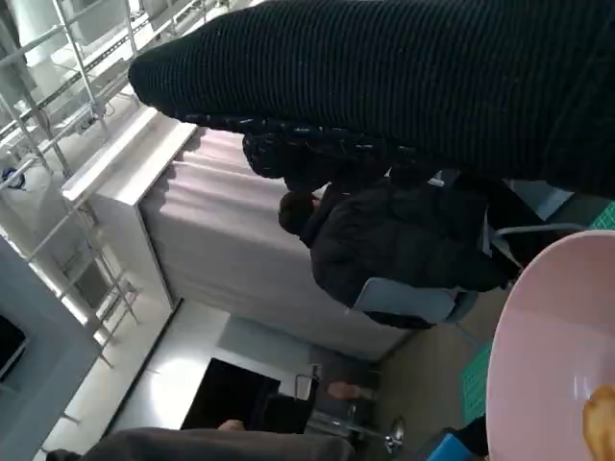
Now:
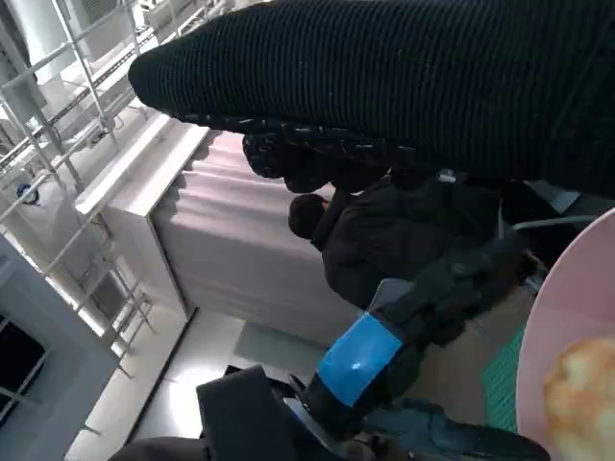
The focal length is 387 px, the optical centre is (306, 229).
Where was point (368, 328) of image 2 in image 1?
moved
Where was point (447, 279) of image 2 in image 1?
moved
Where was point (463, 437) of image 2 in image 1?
moved
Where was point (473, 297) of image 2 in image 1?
moved
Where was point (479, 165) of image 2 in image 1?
on the gripper
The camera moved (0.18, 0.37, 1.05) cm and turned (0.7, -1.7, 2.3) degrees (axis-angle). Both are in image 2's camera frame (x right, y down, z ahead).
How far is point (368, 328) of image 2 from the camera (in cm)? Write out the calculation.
Match in image 1: it moved, so can't triangulate
Estimated depth ≈ 18.1 cm
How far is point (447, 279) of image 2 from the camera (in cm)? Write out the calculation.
Match in image 1: it moved, so can't triangulate
Estimated depth ≈ 18.6 cm
